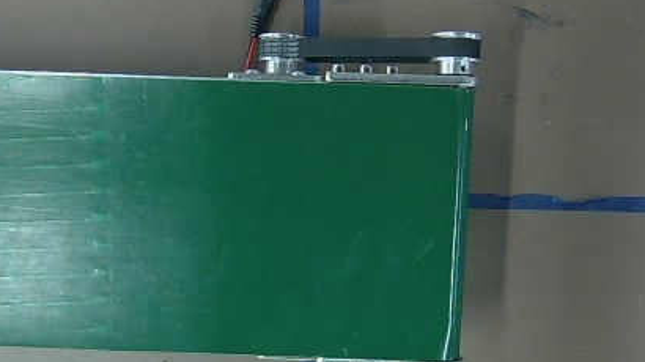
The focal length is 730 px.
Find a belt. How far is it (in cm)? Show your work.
Position in the image: (161, 205)
Opposite edges: (156, 350), (159, 76)
Size in the image = sqrt((159 - 156)^2 + (350 - 76)^2) = 274 px
True size ≈ 14.7 cm
Depth = focal length * true size / size in the image = 730 * 14.7 / 274 = 39.2 cm
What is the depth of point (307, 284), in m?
0.396
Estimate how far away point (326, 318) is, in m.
0.398
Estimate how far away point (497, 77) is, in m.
0.450
